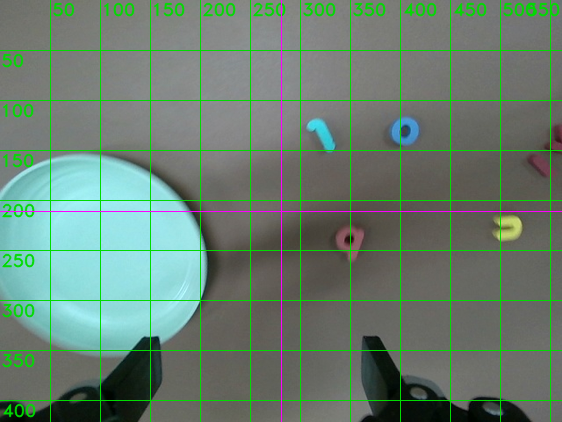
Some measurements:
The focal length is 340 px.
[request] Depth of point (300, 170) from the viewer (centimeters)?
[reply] about 31.9 centimetres
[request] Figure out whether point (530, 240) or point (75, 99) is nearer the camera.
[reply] point (75, 99)
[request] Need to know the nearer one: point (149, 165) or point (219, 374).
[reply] point (149, 165)
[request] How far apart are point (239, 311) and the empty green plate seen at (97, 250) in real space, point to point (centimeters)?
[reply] about 15.2 centimetres
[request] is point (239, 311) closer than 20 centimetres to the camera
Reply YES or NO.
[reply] NO
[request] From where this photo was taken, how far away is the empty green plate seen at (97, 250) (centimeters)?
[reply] about 32.8 centimetres
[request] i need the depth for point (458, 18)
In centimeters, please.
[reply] about 28.8 centimetres
